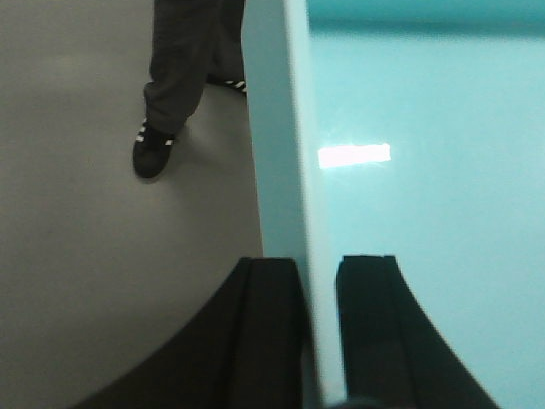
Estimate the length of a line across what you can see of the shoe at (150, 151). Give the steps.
Actual size ~ 10.0 cm
Edges: (134, 144), (168, 159)
Size in the image = sqrt((168 - 134)**2 + (159 - 144)**2) = 37 px
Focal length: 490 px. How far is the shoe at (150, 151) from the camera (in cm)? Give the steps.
Distance from the camera = focal length * actual size / size in the image = 490 * 10.0 / 37 = 132.4 cm
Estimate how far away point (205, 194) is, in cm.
142.7
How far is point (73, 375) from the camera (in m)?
1.162
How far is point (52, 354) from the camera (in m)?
1.175
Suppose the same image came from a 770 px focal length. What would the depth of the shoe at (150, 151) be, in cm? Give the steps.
Distance from the camera = focal length * actual size / size in the image = 770 * 10.0 / 37 = 208.1 cm
